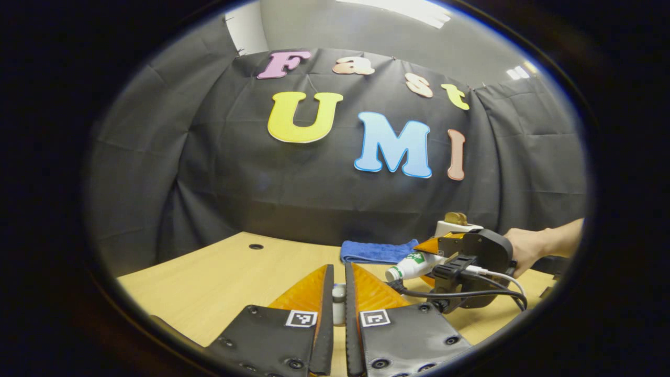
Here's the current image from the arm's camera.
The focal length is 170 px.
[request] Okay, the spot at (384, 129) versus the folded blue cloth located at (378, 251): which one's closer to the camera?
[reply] the folded blue cloth located at (378, 251)
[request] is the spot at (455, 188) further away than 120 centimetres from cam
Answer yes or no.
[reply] no
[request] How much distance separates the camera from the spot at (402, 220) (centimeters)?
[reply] roughly 69.1 centimetres
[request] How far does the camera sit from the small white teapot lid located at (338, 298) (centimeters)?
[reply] roughly 7.8 centimetres
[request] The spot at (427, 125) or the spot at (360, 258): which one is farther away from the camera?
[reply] the spot at (427, 125)
